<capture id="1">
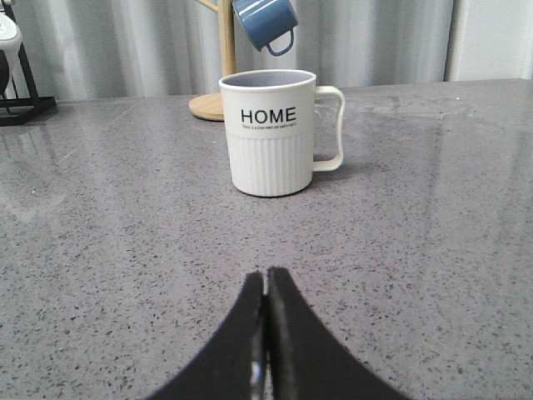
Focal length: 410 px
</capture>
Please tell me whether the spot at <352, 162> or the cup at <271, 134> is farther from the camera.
The spot at <352, 162>.
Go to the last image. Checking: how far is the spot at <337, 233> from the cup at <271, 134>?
9.6 cm.
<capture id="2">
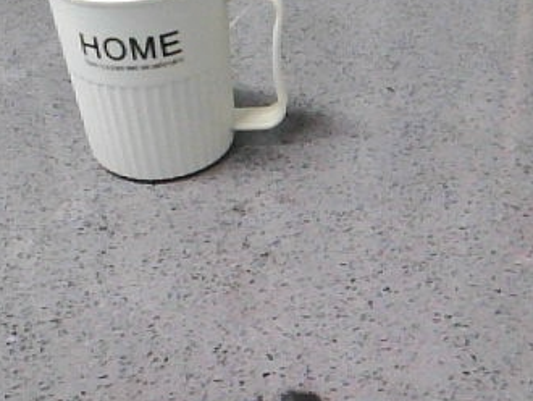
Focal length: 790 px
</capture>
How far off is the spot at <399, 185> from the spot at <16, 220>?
18.3 cm.
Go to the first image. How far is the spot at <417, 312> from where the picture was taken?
22.5 cm.
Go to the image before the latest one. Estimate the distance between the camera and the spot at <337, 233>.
30.0 cm.
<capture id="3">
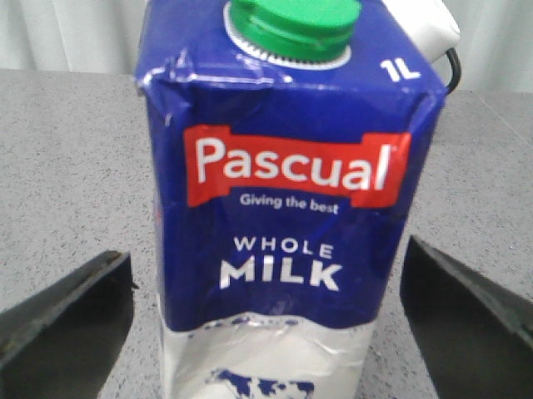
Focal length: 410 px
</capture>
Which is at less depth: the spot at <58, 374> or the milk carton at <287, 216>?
The spot at <58, 374>.
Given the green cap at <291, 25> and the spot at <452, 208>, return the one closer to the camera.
The green cap at <291, 25>.
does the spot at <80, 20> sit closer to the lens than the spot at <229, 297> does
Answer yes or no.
No.
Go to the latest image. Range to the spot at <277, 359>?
13.7 cm.
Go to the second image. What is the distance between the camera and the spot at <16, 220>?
37.6 cm.
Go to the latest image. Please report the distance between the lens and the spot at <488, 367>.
7.1 cm.
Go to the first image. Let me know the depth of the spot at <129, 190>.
38.6 cm.
